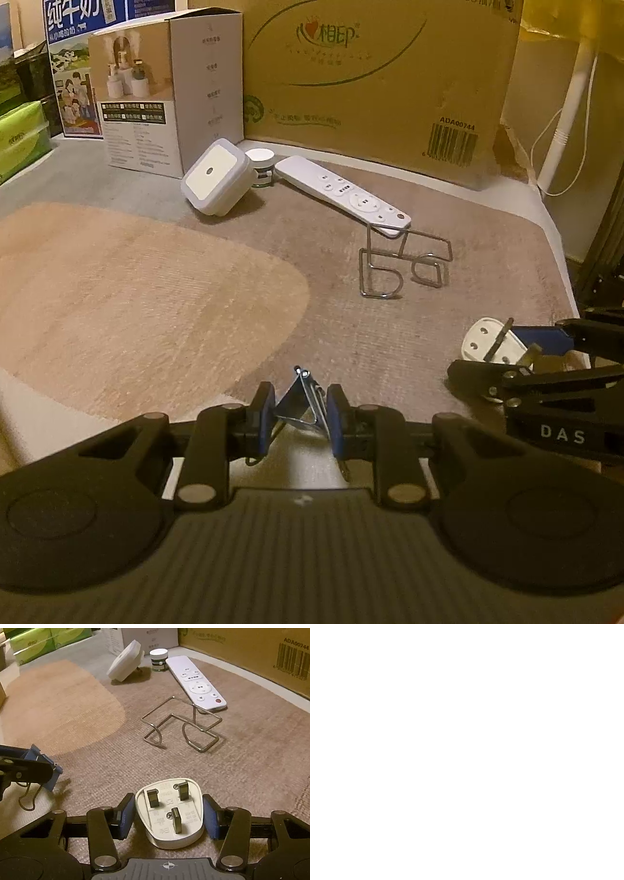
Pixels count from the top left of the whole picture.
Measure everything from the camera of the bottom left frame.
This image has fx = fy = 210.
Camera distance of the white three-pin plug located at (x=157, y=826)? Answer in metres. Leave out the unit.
0.129
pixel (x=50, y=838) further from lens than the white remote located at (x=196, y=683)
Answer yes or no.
No.
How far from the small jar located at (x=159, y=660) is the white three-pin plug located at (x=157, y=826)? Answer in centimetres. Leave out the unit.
28.8
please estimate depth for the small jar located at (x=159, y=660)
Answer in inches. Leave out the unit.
13.2
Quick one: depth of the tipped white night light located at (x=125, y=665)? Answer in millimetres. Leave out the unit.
307
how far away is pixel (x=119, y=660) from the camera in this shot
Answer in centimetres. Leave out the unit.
30.8
